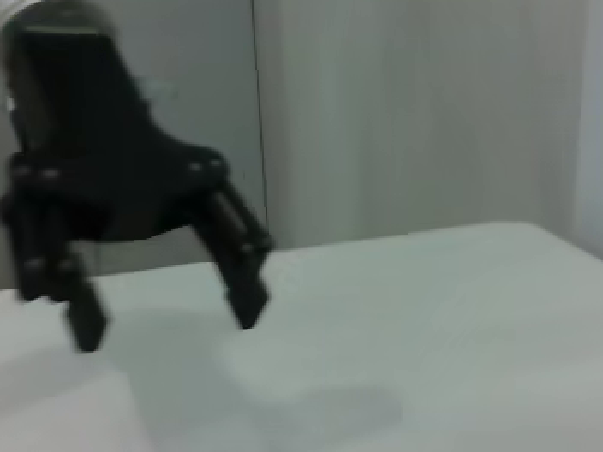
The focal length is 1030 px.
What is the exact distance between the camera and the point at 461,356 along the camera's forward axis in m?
0.65

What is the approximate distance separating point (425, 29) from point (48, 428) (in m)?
0.69

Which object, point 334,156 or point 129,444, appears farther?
point 334,156

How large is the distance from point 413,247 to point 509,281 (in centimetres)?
9.8

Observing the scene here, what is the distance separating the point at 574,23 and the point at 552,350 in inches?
12.58

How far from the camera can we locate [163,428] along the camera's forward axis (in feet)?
1.87

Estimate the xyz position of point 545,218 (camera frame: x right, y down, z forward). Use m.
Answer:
(0.220, -0.007, 0.936)

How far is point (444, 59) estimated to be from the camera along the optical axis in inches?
42.76

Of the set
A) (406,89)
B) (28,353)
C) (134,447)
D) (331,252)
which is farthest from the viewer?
(406,89)

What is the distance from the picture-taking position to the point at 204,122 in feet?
5.89

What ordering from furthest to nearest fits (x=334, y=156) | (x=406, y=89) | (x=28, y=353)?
(x=334, y=156)
(x=406, y=89)
(x=28, y=353)

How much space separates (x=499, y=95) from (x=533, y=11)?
10.0cm

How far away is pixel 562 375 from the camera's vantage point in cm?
62.3

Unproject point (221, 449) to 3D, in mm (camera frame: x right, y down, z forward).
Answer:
(-43, 119, 550)

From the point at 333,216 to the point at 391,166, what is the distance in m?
0.26

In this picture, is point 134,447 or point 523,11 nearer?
point 134,447

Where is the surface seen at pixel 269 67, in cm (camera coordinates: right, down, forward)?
(-5.2, -25.8, 170.1)

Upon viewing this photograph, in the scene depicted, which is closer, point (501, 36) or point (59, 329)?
point (59, 329)

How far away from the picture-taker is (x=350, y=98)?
4.491ft

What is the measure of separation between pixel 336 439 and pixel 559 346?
0.602 ft

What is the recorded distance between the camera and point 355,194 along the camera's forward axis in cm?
140.5

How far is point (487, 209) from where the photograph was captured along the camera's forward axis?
3.432 feet

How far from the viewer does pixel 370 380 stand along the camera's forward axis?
0.62m
